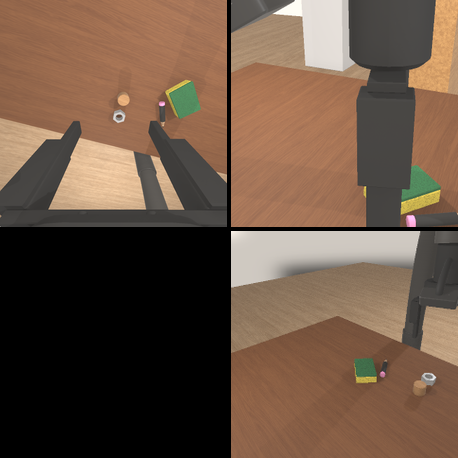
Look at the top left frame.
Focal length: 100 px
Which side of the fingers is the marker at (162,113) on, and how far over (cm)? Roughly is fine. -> right by 16 cm
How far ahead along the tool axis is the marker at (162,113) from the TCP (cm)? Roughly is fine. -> about 18 cm
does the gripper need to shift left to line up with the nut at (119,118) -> no
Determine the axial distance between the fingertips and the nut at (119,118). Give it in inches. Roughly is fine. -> about 7 in
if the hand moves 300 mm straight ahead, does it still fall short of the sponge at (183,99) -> no
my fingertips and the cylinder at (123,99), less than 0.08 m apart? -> no
